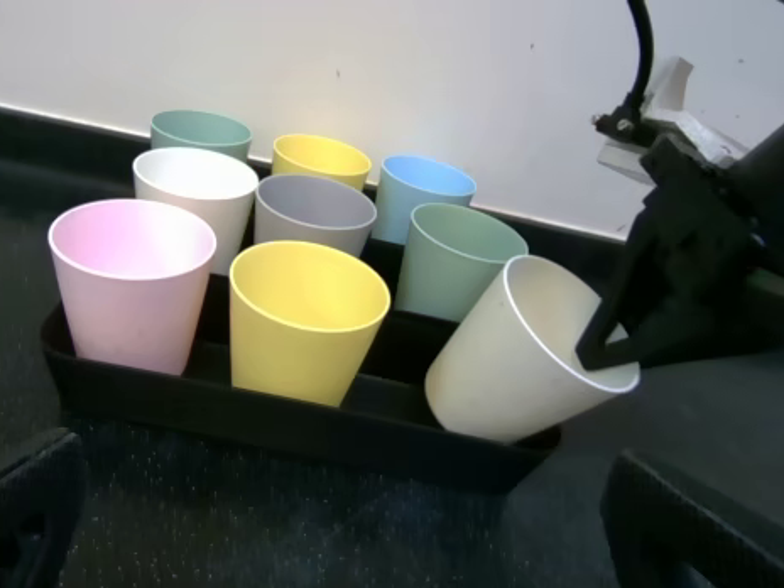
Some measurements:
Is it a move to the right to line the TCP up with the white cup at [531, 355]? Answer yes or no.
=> Yes
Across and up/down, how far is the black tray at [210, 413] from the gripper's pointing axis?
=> 0.062 metres to the left / 0.093 metres down
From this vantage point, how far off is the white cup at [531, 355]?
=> ~0.240 metres
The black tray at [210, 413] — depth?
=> ~0.270 metres
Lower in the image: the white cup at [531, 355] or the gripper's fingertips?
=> The gripper's fingertips
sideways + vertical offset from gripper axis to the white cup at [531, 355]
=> 0.086 metres to the right / 0.052 metres down
